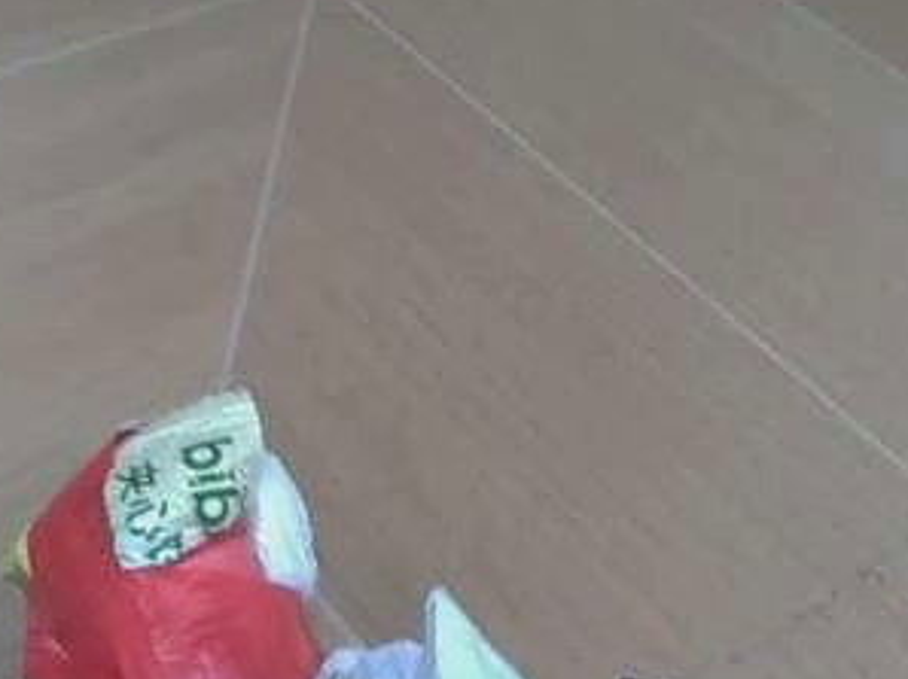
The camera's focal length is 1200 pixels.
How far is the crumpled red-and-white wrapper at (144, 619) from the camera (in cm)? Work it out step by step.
True size ≈ 4.5 cm
Edges: (25, 661), (316, 560)
Size in the image = √((316 − 25)² + (661 − 560)²) = 308 px
Distance = focal length × true size ÷ size in the image = 1200 × 4.5 ÷ 308 = 17.5 cm
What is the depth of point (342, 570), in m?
0.24
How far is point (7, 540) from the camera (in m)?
0.24
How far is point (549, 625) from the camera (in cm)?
24.2
